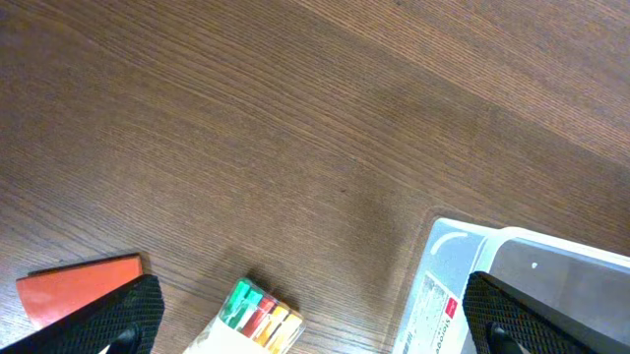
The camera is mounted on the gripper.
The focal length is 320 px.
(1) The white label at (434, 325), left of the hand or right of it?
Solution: right
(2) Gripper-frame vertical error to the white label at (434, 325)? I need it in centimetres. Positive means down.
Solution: 12.7
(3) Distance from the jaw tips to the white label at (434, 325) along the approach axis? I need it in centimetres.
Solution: 9.0
